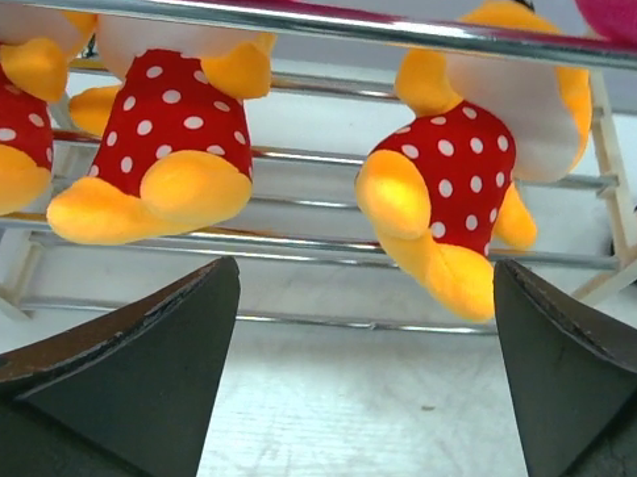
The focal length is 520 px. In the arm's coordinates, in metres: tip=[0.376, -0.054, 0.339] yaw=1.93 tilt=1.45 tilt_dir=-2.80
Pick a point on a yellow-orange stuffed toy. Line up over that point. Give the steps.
Yellow-orange stuffed toy: pixel (170, 171)
Going straight down, the gripper lands at: (320, 439)
Offset right in the image ~ -0.080 m
Offset up in the image ~ 0.064 m
Image right, in the arm's axes = (cos(yaw), sin(yaw)) = (cos(1.93), sin(1.93)) = (-0.352, 0.936)
Image up, in the arm's axes = (-sin(yaw), cos(yaw)) = (-0.936, -0.352)
Move = offset right * image right + offset up * image up = -0.080 * (-0.352, 0.936) + 0.064 * (-0.936, -0.352) = (-0.032, -0.097) m
Goal = tip + move = (0.376, -0.054) + (-0.032, -0.097) = (0.344, -0.151) m
Length of the move = sqrt((-0.032)**2 + (-0.097)**2) = 0.102 m
Lined up already (within 0.02 m)? 0.102 >= 0.02, so no
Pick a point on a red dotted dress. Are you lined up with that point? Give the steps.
Red dotted dress: pixel (462, 151)
Going straight down, the gripper lands at: (320, 439)
Offset right in the image ~ 0.051 m
Offset up in the image ~ 0.095 m
Image right, in the arm's axes = (cos(yaw), sin(yaw)) = (cos(1.93), sin(1.93)) = (-0.352, 0.936)
Image up, in the arm's axes = (-sin(yaw), cos(yaw)) = (-0.936, -0.352)
Move = offset right * image right + offset up * image up = 0.051 * (-0.352, 0.936) + 0.095 * (-0.936, -0.352) = (-0.107, 0.014) m
Goal = tip + move = (0.376, -0.054) + (-0.107, 0.014) = (0.269, -0.040) m
Length of the move = sqrt((-0.107)**2 + 0.014**2) = 0.108 m
Lined up (within 0.02 m)? 0.108 >= 0.02, so no
